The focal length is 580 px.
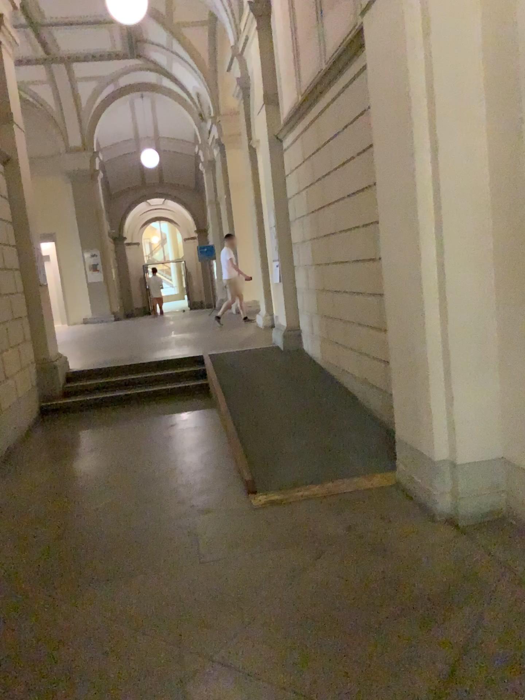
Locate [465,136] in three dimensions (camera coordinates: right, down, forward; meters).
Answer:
(1.00, -1.05, 2.90)

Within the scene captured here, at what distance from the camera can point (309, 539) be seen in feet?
10.4

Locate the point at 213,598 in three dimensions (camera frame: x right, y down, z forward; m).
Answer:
(-0.23, 1.15, 2.67)

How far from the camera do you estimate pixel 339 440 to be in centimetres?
456

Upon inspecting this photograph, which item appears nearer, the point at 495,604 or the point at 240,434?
the point at 495,604

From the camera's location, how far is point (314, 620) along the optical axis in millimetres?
2428

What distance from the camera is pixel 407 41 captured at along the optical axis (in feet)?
9.62

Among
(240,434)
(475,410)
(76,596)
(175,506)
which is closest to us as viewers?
(76,596)

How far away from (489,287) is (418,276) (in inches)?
14.3

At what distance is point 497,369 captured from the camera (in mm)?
3064

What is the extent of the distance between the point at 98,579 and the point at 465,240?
100 inches

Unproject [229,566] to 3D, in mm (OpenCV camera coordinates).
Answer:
(-172, 1106, 2951)

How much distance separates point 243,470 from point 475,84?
2.81 m

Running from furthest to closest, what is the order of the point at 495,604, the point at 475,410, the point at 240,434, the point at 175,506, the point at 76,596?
the point at 240,434 → the point at 175,506 → the point at 475,410 → the point at 76,596 → the point at 495,604

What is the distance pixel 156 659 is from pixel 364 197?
3.67m

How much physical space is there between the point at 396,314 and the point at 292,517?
136 centimetres

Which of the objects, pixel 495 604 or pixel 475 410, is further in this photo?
pixel 475 410

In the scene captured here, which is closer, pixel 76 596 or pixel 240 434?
pixel 76 596

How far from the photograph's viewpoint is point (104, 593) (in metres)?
2.81

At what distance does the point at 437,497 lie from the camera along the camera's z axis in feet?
10.6

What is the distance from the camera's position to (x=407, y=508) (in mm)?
3402

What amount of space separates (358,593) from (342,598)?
0.08 metres

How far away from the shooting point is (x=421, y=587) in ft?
8.47
